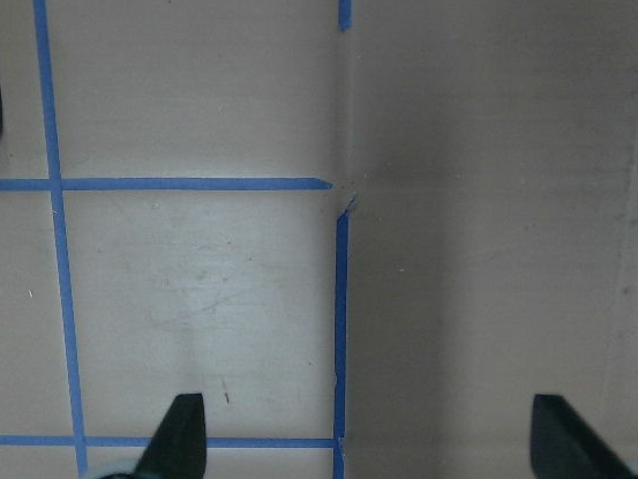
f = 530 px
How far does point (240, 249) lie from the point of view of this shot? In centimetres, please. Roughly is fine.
45 cm.
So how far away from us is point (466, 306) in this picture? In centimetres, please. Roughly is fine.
46 cm.
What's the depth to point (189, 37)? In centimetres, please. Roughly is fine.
42 cm.
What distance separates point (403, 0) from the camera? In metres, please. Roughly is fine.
0.41 m.
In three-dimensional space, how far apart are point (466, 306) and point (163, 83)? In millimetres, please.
313 mm.
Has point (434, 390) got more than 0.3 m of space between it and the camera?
Yes.
